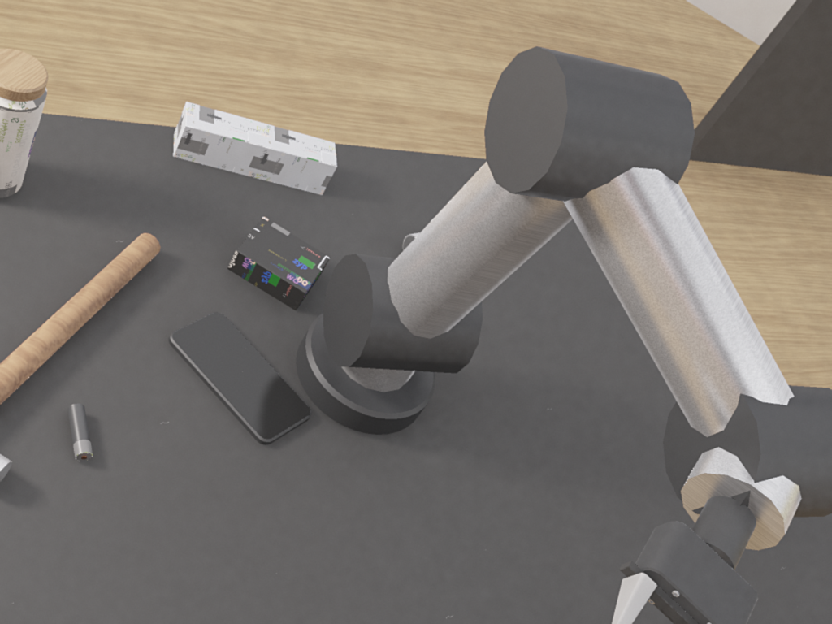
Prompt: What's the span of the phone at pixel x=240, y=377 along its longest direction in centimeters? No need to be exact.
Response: 15 centimeters

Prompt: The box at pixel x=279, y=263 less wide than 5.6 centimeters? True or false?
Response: false

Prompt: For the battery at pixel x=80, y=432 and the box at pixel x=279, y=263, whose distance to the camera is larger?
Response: the box

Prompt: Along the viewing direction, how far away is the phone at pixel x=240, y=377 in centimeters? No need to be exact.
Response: 111 centimeters

